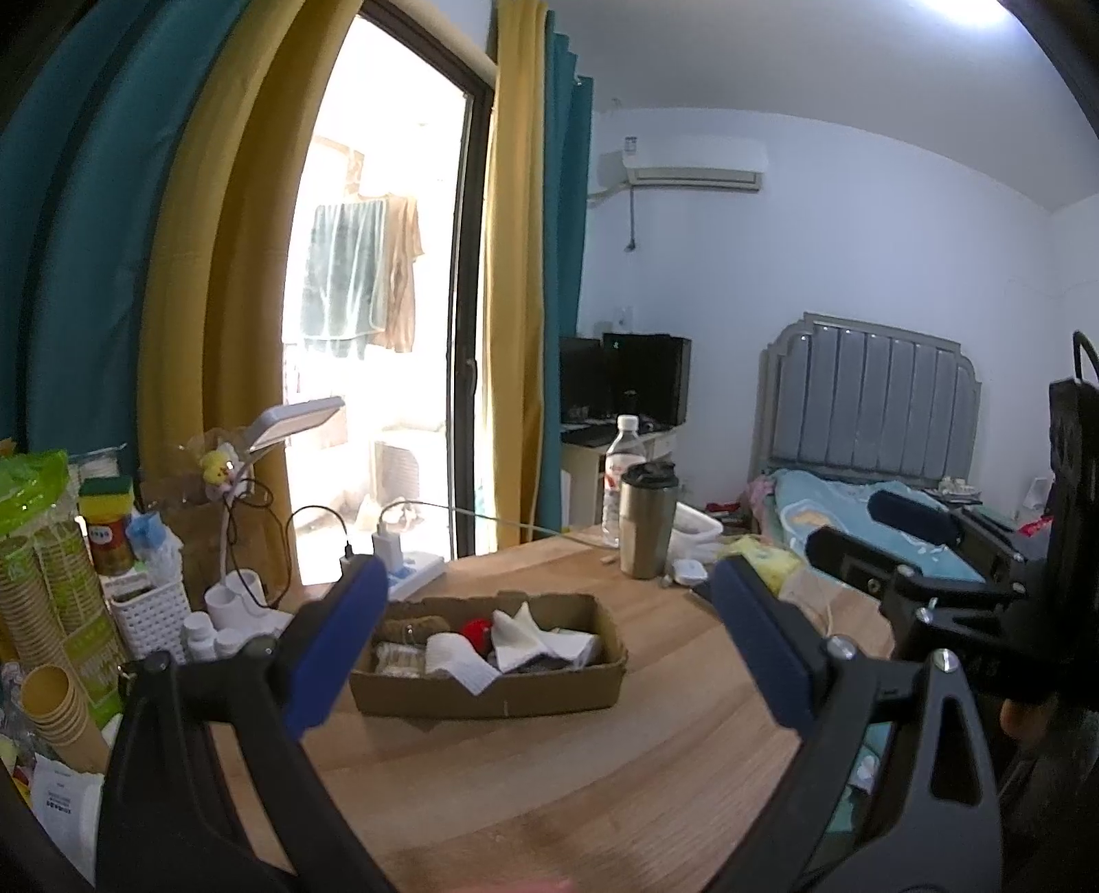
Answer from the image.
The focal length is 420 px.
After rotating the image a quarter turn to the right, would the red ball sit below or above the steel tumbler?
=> above
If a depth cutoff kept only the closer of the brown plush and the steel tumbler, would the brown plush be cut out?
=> no
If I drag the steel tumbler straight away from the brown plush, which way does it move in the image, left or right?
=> right
